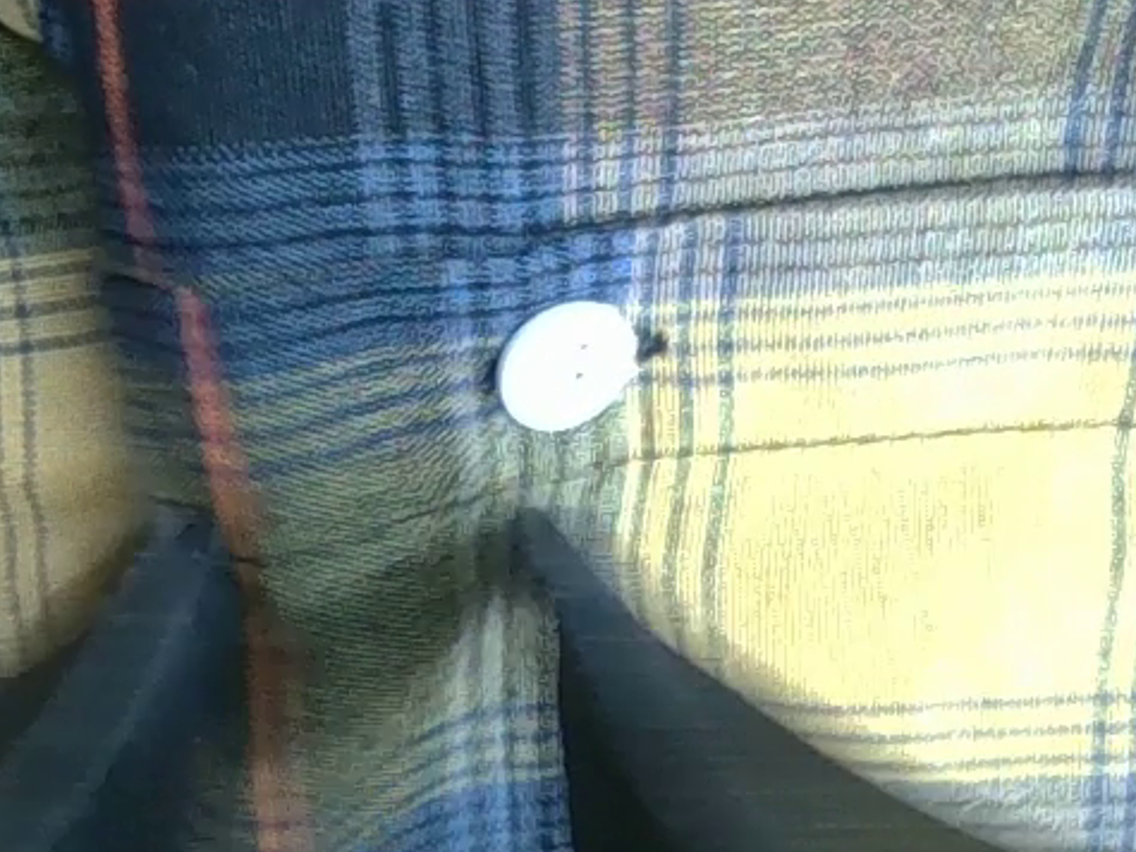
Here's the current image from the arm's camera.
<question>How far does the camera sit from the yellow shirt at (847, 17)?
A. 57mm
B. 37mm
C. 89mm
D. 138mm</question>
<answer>D</answer>
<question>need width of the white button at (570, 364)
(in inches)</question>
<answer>0.6in</answer>
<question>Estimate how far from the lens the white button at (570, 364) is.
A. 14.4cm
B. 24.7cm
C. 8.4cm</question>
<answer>A</answer>
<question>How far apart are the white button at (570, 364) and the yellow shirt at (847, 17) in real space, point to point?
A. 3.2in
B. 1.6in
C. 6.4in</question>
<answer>B</answer>
